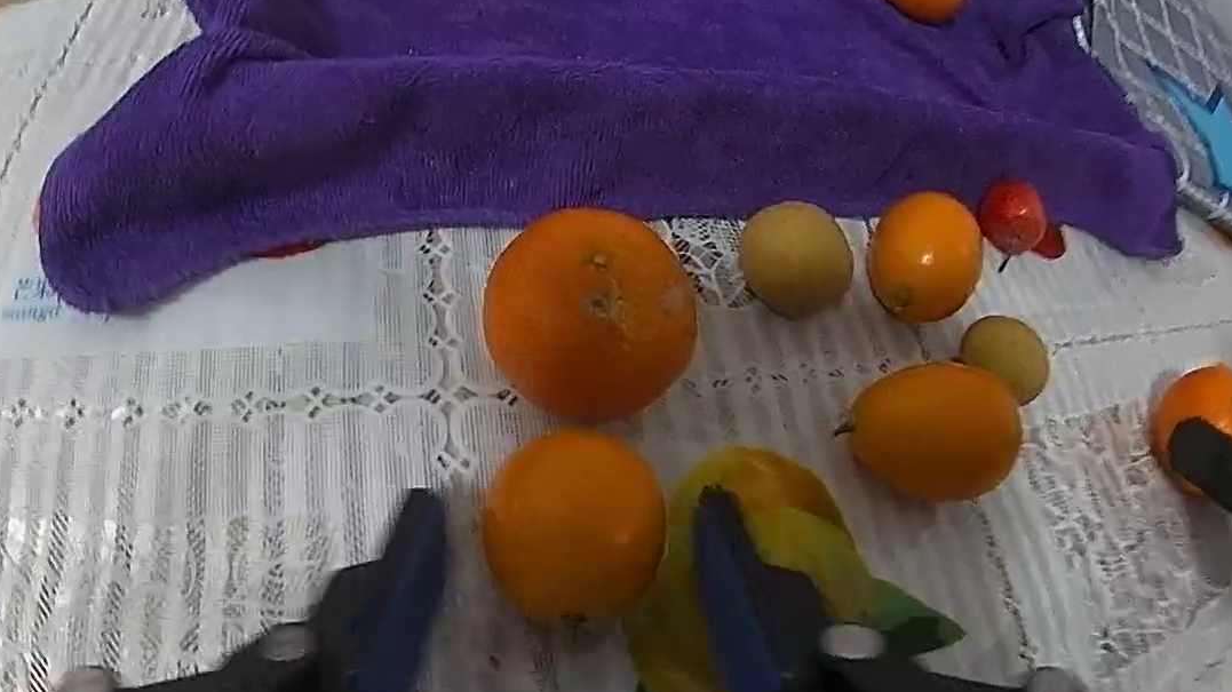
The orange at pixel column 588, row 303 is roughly 4 cm across.
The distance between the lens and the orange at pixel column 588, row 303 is 12 cm.
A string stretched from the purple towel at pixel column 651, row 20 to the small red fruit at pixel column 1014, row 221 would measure 14 cm.
